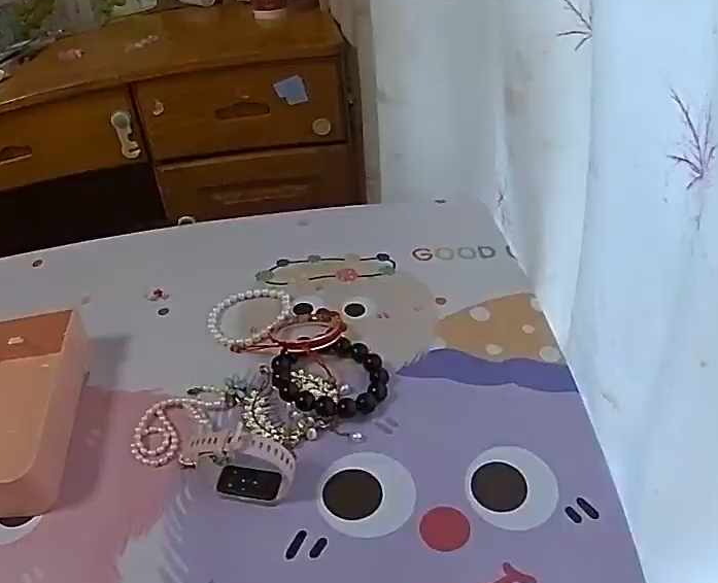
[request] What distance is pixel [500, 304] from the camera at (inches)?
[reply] 21.9
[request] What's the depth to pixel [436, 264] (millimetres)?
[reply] 603
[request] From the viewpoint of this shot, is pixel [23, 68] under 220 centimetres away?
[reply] Yes
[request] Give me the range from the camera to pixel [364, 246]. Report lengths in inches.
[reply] 24.7
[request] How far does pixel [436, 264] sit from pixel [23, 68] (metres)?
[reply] 0.938
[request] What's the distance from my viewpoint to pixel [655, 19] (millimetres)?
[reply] 281
